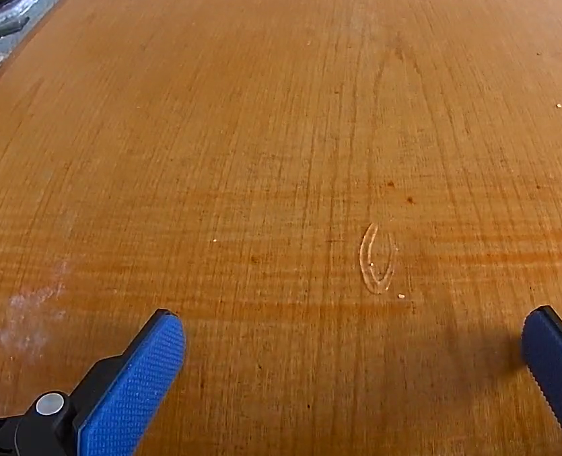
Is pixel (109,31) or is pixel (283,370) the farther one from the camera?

Pixel (109,31).

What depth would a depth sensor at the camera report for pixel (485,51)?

Estimated at 173 mm.

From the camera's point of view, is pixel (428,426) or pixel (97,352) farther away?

Pixel (97,352).

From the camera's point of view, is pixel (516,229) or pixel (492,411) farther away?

Pixel (516,229) is deeper.

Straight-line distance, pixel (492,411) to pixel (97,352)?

Somewhere around 117 mm.

